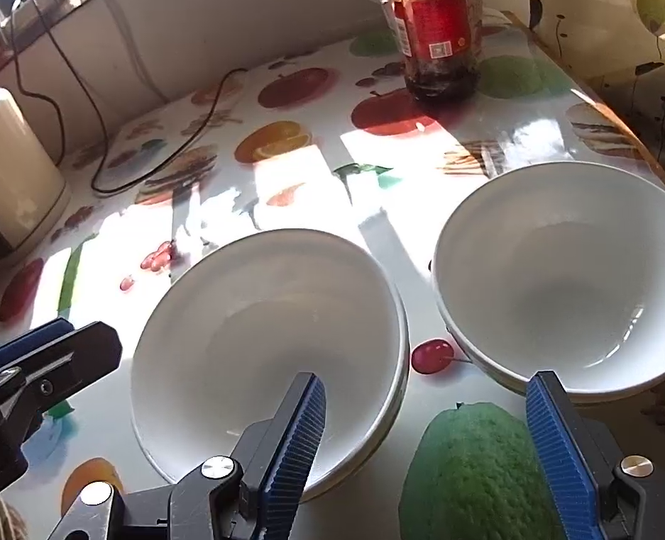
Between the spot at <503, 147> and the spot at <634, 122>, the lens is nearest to the spot at <503, 147>.
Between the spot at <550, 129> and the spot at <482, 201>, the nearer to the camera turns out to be the spot at <482, 201>.
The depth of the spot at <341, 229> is 278 millimeters.
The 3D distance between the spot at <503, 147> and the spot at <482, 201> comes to 130 millimeters.
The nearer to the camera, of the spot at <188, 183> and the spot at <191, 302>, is the spot at <191, 302>.
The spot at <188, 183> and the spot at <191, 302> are 234 millimeters apart.
